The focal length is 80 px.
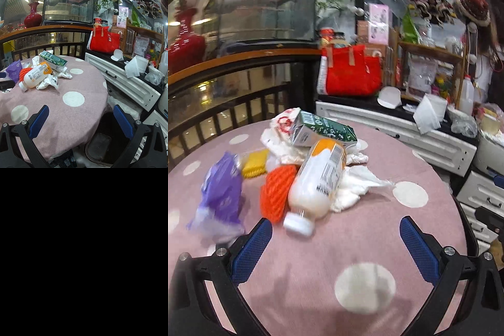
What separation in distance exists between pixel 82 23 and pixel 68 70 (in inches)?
25.30

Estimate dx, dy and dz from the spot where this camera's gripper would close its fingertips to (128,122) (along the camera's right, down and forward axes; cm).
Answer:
(5.1, 0.5, -6.0)

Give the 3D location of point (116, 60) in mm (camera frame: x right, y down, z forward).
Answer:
(249, -178, 546)

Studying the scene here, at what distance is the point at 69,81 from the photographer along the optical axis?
1.092 ft

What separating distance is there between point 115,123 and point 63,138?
1.382 feet

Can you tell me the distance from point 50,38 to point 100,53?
35.60 inches

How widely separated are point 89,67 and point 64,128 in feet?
1.241

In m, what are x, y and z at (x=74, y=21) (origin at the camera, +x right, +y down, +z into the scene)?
(-0.094, -0.670, 0.653)

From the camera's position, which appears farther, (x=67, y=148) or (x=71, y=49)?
(x=71, y=49)

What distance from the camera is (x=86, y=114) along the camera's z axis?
0.675ft

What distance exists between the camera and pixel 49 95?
0.819 ft

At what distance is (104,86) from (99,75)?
0.310 feet

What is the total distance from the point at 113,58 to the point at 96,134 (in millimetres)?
631

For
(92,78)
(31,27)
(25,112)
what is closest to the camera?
(25,112)

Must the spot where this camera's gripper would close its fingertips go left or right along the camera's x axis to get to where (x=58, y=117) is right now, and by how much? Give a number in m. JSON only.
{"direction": "left", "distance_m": 0.063}

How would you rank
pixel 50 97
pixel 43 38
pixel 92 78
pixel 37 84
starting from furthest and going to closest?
1. pixel 43 38
2. pixel 92 78
3. pixel 37 84
4. pixel 50 97

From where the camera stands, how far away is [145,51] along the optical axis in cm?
46.9

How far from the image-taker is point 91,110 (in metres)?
0.217

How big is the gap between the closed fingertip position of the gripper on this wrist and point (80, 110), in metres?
0.093

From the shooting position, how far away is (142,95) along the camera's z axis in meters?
0.399

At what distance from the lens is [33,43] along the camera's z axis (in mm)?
943

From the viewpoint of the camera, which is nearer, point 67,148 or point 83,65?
point 67,148

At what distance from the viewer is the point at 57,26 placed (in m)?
0.523

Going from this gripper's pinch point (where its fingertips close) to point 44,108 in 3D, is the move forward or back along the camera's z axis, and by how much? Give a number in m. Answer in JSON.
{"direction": "back", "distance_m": 0.031}

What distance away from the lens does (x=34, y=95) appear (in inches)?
9.36

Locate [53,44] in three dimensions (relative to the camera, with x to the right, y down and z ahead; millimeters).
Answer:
(-484, -641, 1114)

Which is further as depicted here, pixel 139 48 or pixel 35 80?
pixel 139 48
